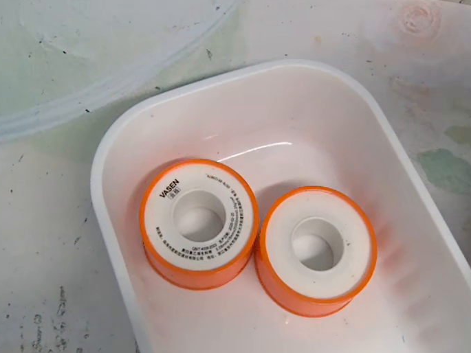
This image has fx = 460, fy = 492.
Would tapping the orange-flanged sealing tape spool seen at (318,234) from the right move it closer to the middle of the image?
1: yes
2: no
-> 1: yes
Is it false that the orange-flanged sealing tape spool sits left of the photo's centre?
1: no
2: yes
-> 2: yes
